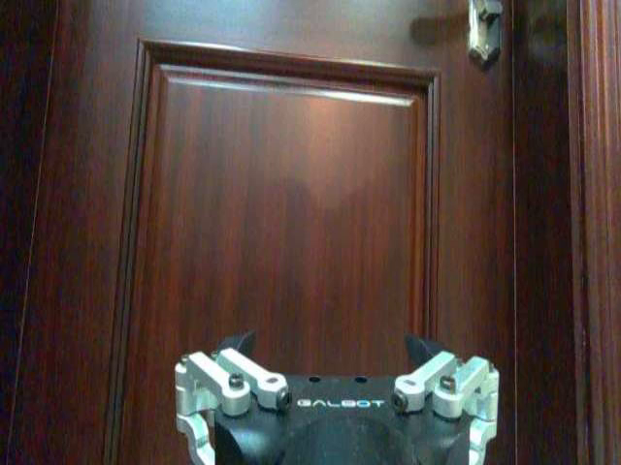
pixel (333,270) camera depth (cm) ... 45.2
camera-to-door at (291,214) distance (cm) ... 45.5
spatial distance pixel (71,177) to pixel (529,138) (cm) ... 63.6
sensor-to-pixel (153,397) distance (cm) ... 42.2
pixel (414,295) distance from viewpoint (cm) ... 45.8
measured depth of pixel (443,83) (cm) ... 48.3
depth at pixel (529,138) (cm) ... 44.5
